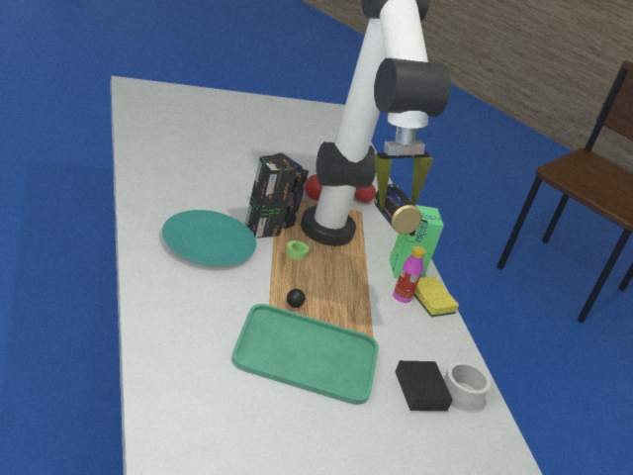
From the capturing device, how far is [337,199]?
6.861 feet

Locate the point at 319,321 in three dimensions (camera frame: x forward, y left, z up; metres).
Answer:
(1.861, -0.008, -0.183)

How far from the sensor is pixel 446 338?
193.8 centimetres

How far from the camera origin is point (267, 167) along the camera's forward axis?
1996 mm

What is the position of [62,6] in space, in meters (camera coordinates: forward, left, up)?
(4.581, 1.365, 1.242)

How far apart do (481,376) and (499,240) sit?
190.2 centimetres

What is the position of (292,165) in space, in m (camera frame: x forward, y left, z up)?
(2.021, 0.057, 0.170)

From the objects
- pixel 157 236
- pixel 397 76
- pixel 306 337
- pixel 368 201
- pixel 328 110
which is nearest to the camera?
pixel 397 76

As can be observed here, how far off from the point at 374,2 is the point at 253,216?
591 millimetres

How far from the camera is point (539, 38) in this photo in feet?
14.94

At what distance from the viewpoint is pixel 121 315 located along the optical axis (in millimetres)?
1746

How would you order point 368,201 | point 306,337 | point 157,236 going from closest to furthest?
point 306,337
point 157,236
point 368,201

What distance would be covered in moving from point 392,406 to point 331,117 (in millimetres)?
1276

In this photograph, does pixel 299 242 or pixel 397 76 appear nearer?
pixel 397 76

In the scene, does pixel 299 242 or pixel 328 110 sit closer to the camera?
pixel 299 242

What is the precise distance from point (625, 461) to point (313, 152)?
4.522 feet

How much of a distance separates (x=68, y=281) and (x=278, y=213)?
1.01 metres

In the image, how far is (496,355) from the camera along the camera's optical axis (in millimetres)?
2966

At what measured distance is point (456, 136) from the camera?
4.41 meters

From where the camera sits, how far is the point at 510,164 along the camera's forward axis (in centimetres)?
427.5

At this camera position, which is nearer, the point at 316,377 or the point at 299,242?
the point at 316,377

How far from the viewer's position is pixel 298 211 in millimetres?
2149

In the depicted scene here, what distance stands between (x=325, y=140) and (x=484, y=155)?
6.116 ft
